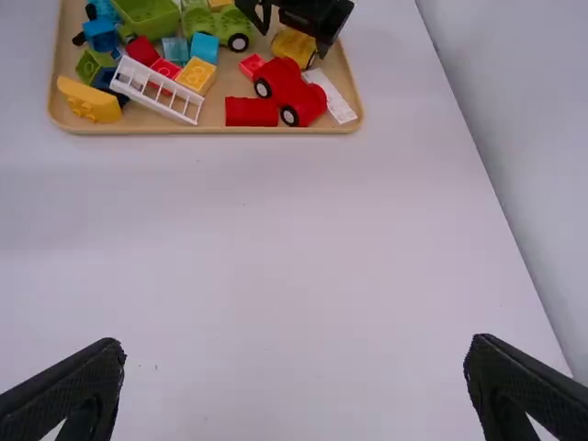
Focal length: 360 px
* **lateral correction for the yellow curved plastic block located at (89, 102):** left
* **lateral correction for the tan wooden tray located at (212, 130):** left
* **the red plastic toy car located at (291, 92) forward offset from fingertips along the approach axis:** 40.5cm
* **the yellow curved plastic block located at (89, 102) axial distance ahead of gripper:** 32.3cm
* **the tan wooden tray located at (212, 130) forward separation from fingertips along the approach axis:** 36.1cm
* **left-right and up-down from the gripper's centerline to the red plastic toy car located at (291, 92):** 0.7cm to the left, then 2.6cm up
